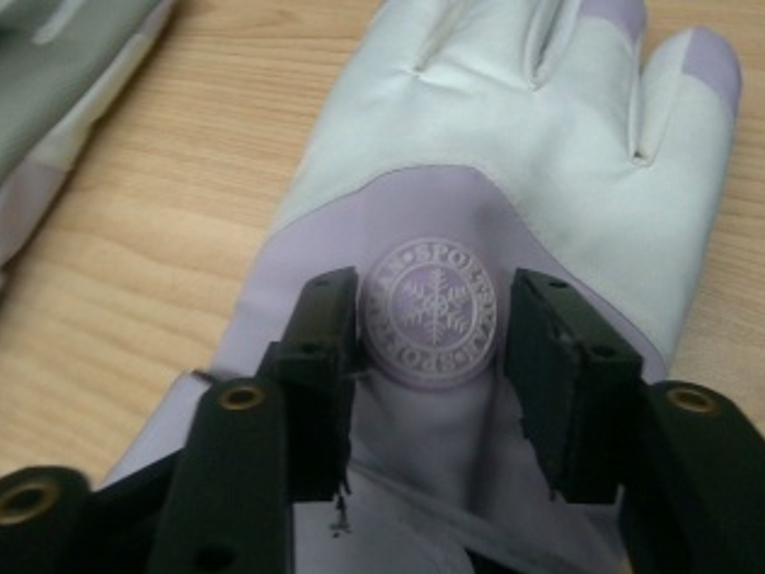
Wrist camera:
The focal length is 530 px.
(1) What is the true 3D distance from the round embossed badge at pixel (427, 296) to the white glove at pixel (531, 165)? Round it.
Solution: 5 centimetres
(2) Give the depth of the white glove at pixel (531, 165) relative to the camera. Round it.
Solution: 13 centimetres
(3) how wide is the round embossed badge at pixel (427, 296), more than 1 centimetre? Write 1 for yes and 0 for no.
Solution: 1
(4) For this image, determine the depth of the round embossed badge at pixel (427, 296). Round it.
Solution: 10 centimetres
